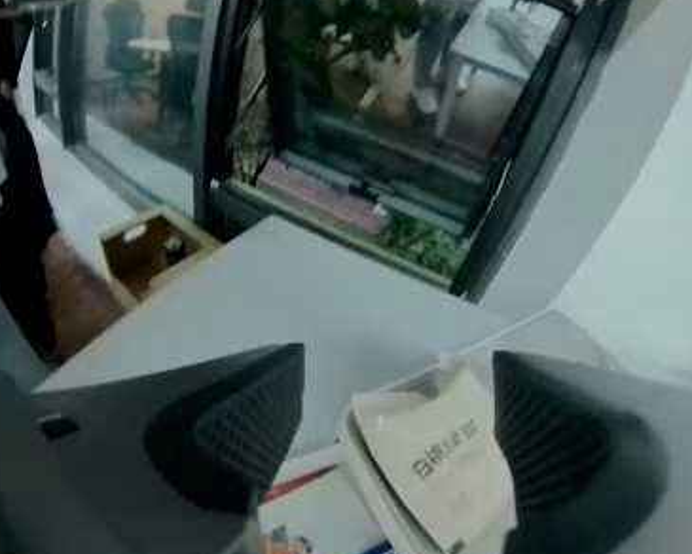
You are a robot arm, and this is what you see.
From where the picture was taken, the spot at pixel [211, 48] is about 61.3 centimeters away.
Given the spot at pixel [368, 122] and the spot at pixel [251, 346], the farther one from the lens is the spot at pixel [368, 122].
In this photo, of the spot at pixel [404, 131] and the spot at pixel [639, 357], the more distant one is the spot at pixel [404, 131].
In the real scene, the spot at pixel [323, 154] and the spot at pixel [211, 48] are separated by 51.1 centimeters, point to point.
